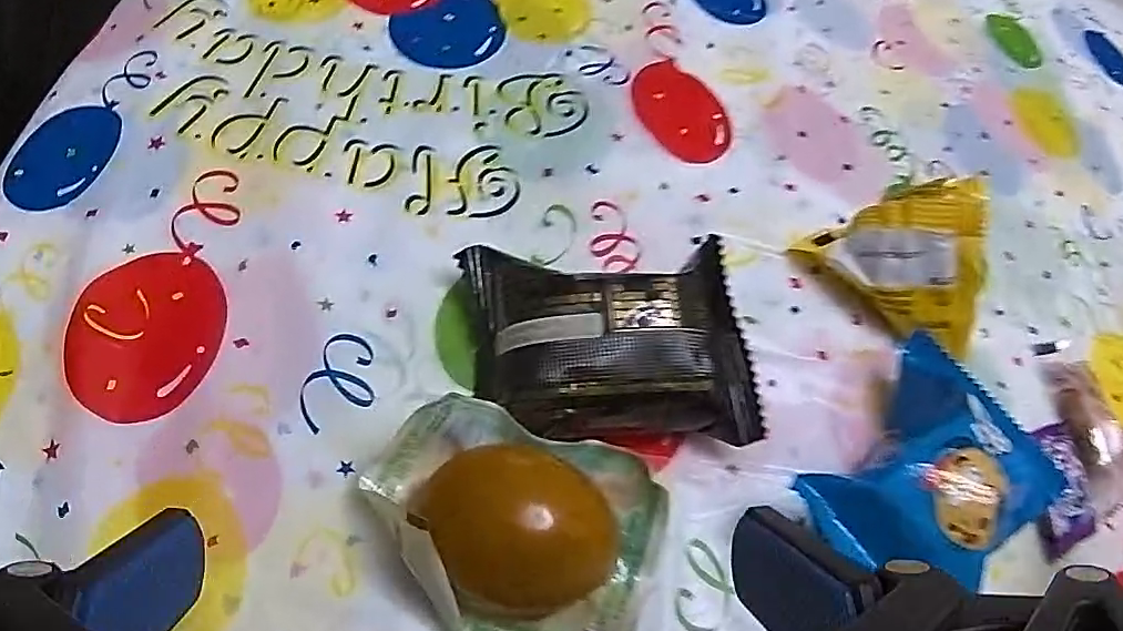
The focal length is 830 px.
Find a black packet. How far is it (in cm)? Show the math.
Location: (585, 356)
Edge pixels: (477, 351), (741, 339)
Apparent size = sqrt((741 - 477)^2 + (351 - 339)^2) = 264 px
True size: about 6.8 cm
Distance from the camera = focal length * true size / apparent size = 830 * 6.8 / 264 = 21.4 cm
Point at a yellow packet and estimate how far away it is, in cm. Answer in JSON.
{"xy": [911, 252], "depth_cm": 22.6}
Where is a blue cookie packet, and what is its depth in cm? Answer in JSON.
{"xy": [955, 477], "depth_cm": 17.4}
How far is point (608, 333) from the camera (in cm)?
20.1
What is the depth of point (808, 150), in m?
0.28
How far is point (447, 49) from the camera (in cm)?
28.5
